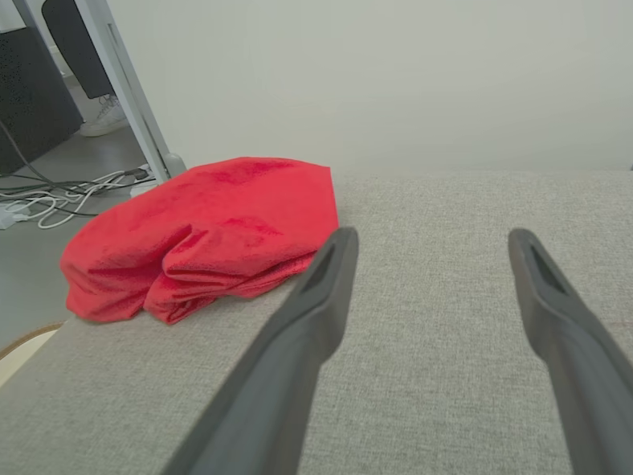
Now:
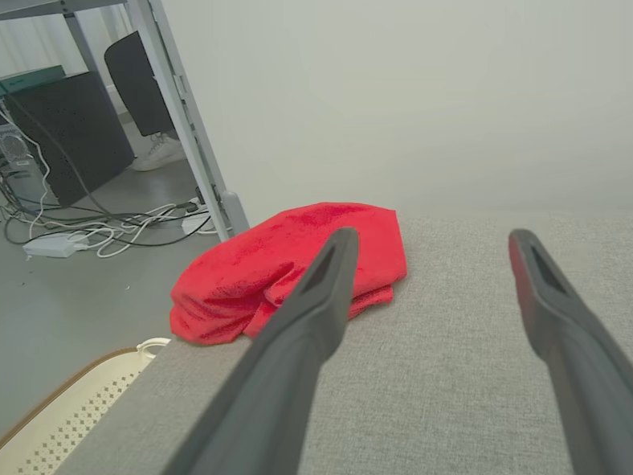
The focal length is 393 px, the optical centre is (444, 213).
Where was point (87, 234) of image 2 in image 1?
[27, 203]
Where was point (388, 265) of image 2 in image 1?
[316, 229]
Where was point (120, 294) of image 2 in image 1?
hidden
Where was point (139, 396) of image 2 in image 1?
[19, 382]
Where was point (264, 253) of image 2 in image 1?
[168, 216]
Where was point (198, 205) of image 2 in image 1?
[148, 171]
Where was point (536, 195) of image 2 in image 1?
[502, 158]
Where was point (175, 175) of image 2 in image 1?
[126, 140]
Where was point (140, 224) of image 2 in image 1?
[86, 193]
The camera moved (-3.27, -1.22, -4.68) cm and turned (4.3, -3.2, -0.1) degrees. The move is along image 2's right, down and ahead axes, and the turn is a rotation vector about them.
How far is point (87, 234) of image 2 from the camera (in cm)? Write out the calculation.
In image 1: (27, 203)
Lens distortion: too large to triangulate
Estimated depth ≈ 131.5 cm
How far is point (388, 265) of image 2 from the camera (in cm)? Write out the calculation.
In image 1: (316, 229)
Lens distortion: small
With the camera's turn undone = (316, 229) rotated by (-4.3, 3.2, 0.1) degrees = (339, 258)
Disparity in x = 339 - 388 = -49 px
Pixels from centre = 339 - 444 = -105 px
Depth = (focal length * move right - pixels from centre * move ahead) / disparity = (393 * (-3.27) - (-105) * (-4.68)) / (-49) = (-1285.11 - 491.4) / (-49) = -1776.51 / (-49) = 36.3 cm
